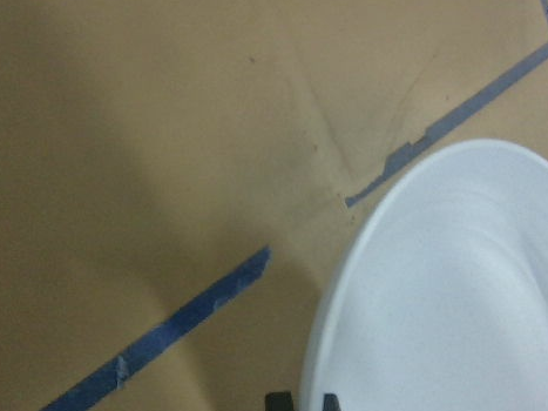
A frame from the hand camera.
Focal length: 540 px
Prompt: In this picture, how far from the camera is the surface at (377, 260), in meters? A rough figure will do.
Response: The depth is 0.21 meters.

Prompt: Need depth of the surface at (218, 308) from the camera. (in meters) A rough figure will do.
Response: That's 0.20 meters.

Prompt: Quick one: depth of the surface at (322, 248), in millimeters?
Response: 220 millimeters or so.

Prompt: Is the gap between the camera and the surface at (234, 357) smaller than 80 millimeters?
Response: no

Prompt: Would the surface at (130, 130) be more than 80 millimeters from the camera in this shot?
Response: yes

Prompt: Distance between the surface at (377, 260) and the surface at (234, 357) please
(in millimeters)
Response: approx 65 millimeters

